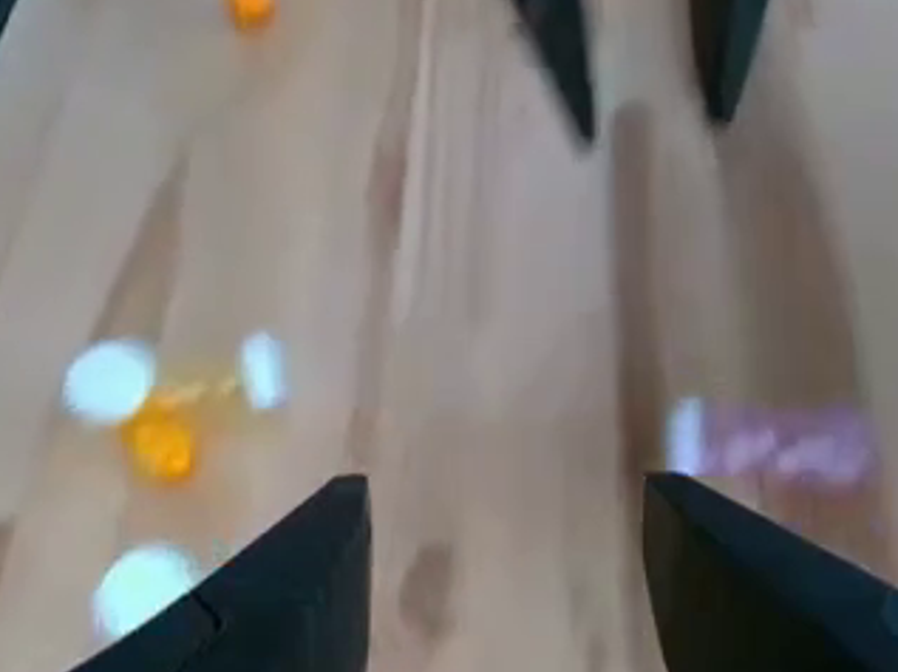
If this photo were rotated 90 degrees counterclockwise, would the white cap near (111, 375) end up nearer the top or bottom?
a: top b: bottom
b
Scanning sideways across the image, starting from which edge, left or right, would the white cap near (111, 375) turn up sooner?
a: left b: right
a
